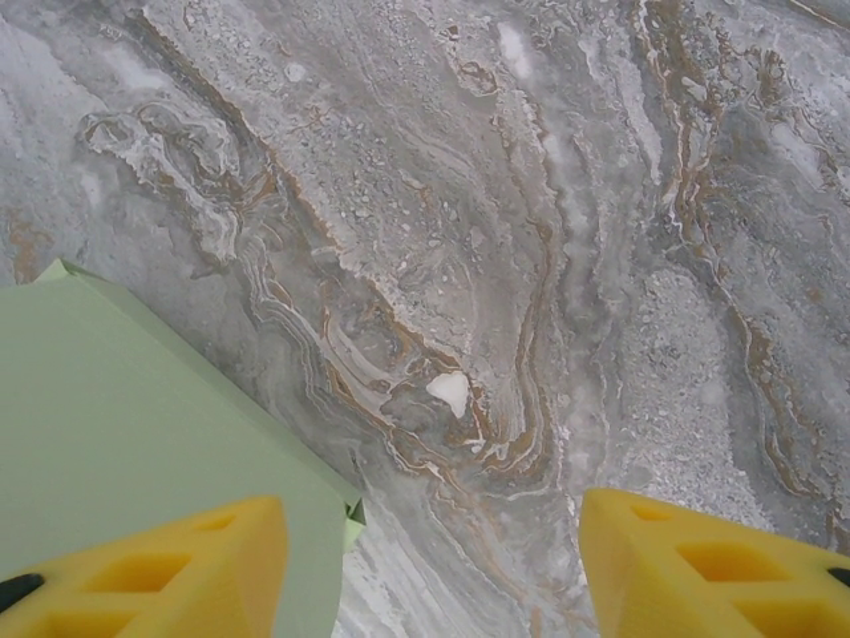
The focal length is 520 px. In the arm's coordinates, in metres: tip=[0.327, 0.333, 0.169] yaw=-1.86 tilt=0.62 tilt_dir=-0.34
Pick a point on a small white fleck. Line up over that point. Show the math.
Small white fleck: at (449, 388)
Where the gripper would land: (418, 453)
Error right in the picture ≈ 0.015 m
Error up in the picture ≈ 0.030 m
Picture right, in the arm's axes = (cos(yaw), sin(yaw)) = (cos(-1.86), sin(-1.86)) = (-0.285, -0.958)
Picture up, in the arm's axes = (-sin(yaw), cos(yaw)) = (0.958, -0.285)
Move = error right × picture right + error up × picture up = 0.015 × (-0.285, -0.958) + 0.030 × (0.958, -0.285) = (0.024, -0.023) m
Target = tip + move = (0.327, 0.333) + (0.024, -0.023) = (0.351, 0.310) m
Distance to move = √(0.024² + (-0.023)²) = 0.033 m
Lined up before the move (within 0.02 m)? 0.033 ≥ 0.02, so no
